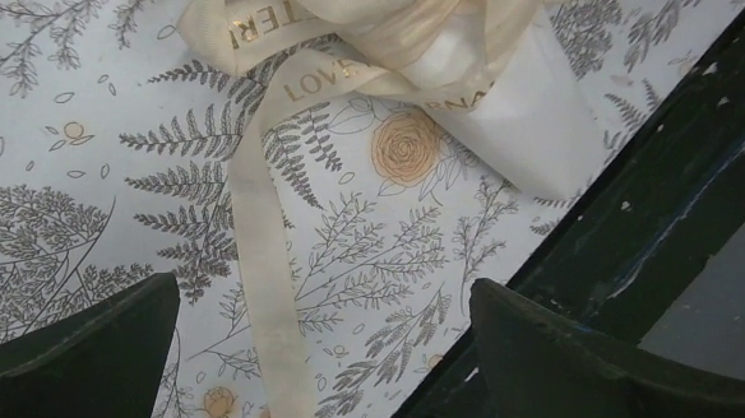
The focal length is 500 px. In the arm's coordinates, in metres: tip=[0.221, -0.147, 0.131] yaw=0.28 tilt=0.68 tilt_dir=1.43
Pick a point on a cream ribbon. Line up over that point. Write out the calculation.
Cream ribbon: pixel (394, 4)
Where the gripper would land: (257, 208)
Error right in the picture ≈ 0.040 m
Error up in the picture ≈ 0.085 m
Picture right, in the arm's axes = (cos(yaw), sin(yaw)) = (cos(0.28), sin(0.28)) = (0.961, 0.276)
Picture up, in the arm's axes = (-sin(yaw), cos(yaw)) = (-0.276, 0.961)
Move = error right × picture right + error up × picture up = 0.040 × (0.961, 0.276) + 0.085 × (-0.276, 0.961) = (0.015, 0.093) m
Goal = tip + move = (0.221, -0.147) + (0.015, 0.093) = (0.236, -0.054) m
Distance to move = √(0.015² + 0.093²) = 0.094 m
Lined up to begin with (within 0.02 m)? 0.094 ≥ 0.02, so no
